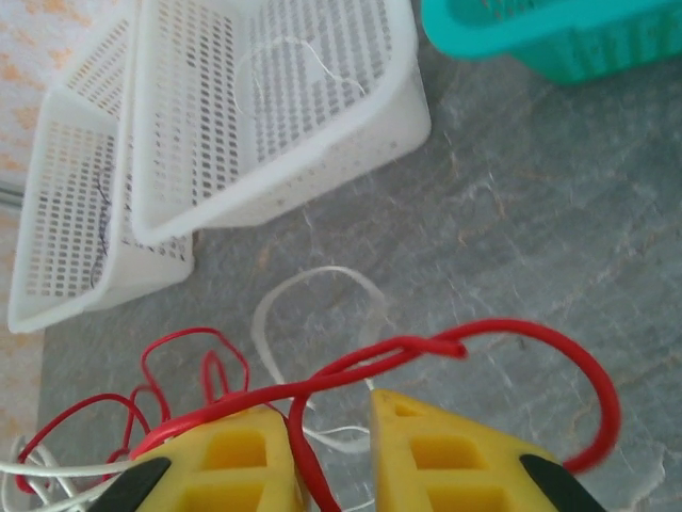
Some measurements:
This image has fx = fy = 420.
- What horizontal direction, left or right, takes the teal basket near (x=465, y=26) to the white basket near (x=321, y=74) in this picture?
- left
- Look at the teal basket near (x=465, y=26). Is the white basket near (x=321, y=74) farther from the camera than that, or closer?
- farther
